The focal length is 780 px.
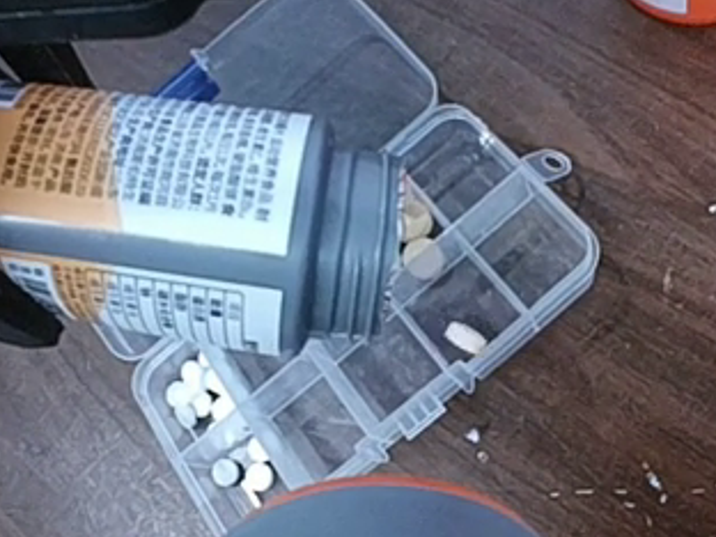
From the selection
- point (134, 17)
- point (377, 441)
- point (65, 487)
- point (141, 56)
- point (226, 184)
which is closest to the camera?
point (134, 17)

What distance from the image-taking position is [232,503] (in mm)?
216

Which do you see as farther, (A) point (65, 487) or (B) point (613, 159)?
(A) point (65, 487)

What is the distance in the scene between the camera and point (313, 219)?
0.14 metres

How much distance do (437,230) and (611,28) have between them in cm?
8.6

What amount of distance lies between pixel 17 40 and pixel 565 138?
16.8cm

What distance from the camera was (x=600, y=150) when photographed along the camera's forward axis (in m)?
0.21

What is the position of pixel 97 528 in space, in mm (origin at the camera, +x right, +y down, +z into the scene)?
(-83, 84, 231)

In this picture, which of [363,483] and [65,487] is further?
[65,487]

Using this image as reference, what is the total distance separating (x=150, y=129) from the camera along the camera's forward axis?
0.15 metres

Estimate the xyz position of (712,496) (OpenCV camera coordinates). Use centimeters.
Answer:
(8.8, 5.8, 17.5)

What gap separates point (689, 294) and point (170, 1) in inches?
6.33

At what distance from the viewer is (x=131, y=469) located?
23.4 cm

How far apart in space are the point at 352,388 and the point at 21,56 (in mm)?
121

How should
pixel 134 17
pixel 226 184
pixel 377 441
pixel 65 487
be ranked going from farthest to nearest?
1. pixel 65 487
2. pixel 377 441
3. pixel 226 184
4. pixel 134 17

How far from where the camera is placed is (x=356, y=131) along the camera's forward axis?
0.24 metres

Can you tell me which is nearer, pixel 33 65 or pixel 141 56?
pixel 33 65

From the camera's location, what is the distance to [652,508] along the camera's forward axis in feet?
0.59

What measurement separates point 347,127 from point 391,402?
0.09 meters

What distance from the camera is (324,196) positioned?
14.8 centimetres

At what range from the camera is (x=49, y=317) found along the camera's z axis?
0.16 m

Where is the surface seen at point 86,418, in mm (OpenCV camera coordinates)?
(-90, 50, 246)

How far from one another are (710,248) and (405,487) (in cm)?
14.3
